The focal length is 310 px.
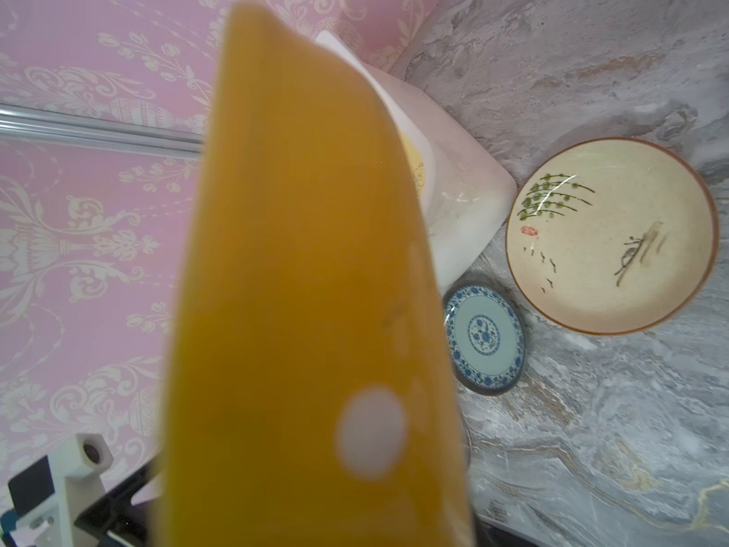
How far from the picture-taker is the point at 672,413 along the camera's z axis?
26.5 cm

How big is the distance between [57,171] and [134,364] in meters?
0.34

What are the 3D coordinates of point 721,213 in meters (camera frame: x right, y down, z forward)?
(0.292, -0.046, 0.229)

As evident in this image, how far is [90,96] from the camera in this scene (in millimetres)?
551

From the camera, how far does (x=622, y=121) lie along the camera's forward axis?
0.918ft

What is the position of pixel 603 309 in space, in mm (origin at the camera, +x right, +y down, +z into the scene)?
(242, 34, 295)

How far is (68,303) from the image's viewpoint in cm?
54.4

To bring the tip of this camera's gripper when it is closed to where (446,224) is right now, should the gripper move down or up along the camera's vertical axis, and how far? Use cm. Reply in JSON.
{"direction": "up", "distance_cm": 9.8}

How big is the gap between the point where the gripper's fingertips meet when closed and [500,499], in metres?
0.46

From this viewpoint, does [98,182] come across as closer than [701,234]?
No

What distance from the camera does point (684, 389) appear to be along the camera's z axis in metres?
0.26

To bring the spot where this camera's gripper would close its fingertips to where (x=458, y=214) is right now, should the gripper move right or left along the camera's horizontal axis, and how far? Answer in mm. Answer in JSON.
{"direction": "right", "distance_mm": 97}

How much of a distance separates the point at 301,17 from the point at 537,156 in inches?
15.97

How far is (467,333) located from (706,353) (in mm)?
253

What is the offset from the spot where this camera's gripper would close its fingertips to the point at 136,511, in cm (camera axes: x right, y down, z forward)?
(-15.4, 9.6, 11.9)

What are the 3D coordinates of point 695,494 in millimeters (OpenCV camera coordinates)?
(296, 185, 257)

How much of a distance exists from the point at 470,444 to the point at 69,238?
0.74 m

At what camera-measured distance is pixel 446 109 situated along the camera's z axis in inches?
18.28

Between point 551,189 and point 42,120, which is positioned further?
point 42,120

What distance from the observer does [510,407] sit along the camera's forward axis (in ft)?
1.33

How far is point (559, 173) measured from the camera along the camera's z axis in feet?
1.04

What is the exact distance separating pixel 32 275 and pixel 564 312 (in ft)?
2.54

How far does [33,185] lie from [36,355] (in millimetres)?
265

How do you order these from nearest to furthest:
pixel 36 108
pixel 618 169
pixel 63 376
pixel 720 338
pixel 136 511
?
pixel 136 511, pixel 720 338, pixel 618 169, pixel 63 376, pixel 36 108

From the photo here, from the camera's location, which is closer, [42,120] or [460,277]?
[460,277]

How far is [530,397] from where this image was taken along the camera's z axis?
383 millimetres

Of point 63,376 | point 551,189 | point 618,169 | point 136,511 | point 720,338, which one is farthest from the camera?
point 63,376
